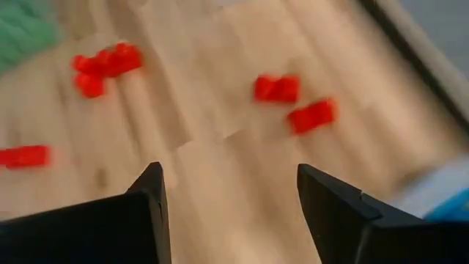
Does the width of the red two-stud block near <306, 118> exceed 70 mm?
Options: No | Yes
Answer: No
